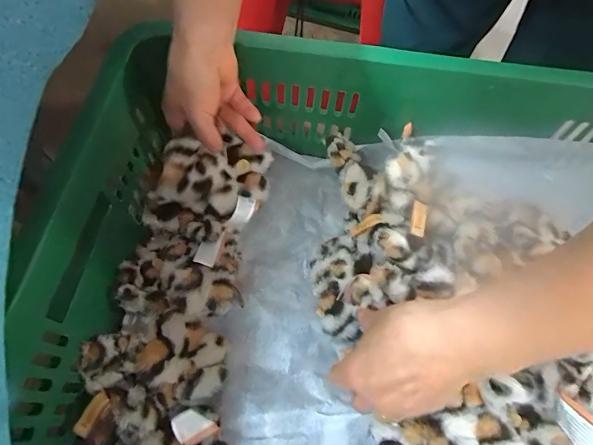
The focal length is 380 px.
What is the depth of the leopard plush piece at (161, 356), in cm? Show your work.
Edge pixels: (81, 346), (225, 359)
True span ≈ 12.4 cm
Apparent span = √((225 − 81)² + (359 − 346)²) = 145 px
Depth = focal length × true span / apparent span = 380 × 12.4 / 145 = 32.5 cm
